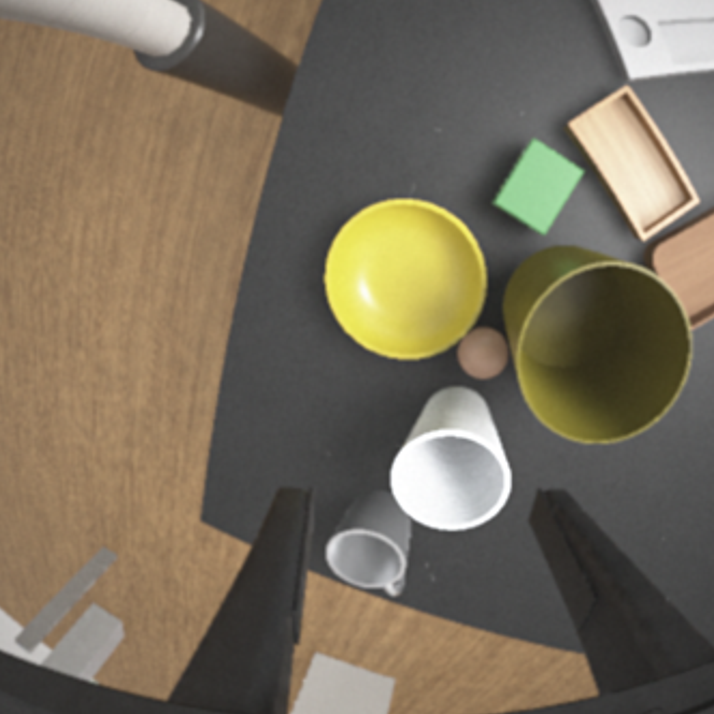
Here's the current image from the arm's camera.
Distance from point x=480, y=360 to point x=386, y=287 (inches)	4.1
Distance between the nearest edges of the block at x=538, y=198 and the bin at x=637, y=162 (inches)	0.7
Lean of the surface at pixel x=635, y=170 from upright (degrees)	90
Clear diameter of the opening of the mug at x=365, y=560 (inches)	2.8
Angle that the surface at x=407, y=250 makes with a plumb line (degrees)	90
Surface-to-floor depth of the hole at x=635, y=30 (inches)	0.4
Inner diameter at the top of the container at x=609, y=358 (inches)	4.4
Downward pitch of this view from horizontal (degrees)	67
